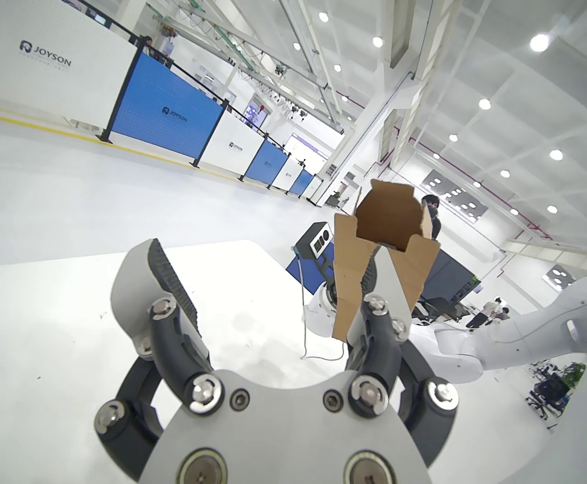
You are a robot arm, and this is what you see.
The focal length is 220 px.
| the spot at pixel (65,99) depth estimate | 6 ft. |
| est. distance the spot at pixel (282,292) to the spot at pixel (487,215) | 27 ft. |
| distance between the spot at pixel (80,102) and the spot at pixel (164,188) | 4 ft. |
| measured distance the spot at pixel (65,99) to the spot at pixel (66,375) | 10 ft. |
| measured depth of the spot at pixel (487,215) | 21 ft. |
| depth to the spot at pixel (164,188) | 8 ft. |
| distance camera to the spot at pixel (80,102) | 7 ft. |
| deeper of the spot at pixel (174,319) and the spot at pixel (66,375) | The spot at pixel (66,375). |
